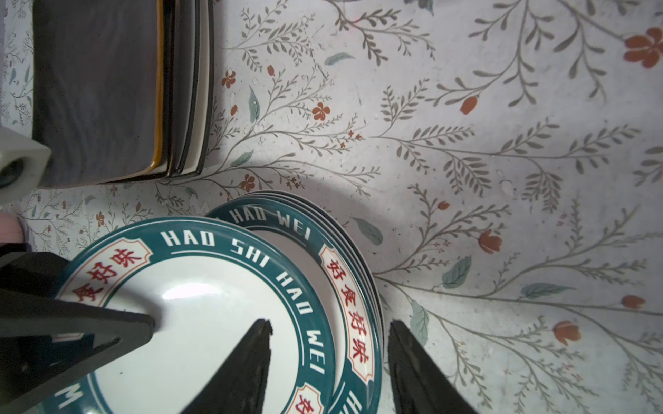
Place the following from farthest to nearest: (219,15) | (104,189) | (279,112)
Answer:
1. (104,189)
2. (219,15)
3. (279,112)

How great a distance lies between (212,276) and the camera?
16.1 cm

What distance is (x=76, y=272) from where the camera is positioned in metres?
0.148

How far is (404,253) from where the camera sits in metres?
0.161

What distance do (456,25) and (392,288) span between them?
0.553 ft

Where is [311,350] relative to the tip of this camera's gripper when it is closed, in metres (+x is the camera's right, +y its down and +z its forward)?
(-0.009, 0.038, 0.052)

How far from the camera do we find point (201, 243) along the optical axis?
0.152 metres

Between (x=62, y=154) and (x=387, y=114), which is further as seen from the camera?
(x=62, y=154)

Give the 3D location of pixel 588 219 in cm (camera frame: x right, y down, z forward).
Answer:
(14.0, 0.9, 12.5)

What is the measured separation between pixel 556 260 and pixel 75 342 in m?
0.265

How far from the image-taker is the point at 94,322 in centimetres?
12.1

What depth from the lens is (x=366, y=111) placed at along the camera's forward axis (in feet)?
0.561

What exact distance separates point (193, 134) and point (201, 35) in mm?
81

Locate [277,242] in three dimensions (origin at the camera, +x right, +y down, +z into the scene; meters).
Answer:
(-0.037, 0.028, 0.168)

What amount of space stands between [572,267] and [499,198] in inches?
1.93

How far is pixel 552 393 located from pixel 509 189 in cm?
10.9

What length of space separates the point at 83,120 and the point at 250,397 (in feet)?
0.944

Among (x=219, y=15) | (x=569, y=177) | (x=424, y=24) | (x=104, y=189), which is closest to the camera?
(x=569, y=177)

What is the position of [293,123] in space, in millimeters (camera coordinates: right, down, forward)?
(-29, -61, 194)

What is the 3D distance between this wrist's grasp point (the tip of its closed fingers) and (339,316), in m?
0.061

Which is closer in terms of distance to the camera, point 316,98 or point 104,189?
point 316,98

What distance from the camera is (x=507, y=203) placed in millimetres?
138

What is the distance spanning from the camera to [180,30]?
18.7 cm

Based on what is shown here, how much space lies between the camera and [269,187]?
0.663ft

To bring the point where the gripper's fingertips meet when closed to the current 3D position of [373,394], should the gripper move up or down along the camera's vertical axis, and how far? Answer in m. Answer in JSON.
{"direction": "down", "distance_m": 0.055}

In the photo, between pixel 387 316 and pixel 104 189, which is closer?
pixel 387 316

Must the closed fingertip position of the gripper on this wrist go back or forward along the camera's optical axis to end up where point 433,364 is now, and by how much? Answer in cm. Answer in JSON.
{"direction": "back", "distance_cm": 2.5}
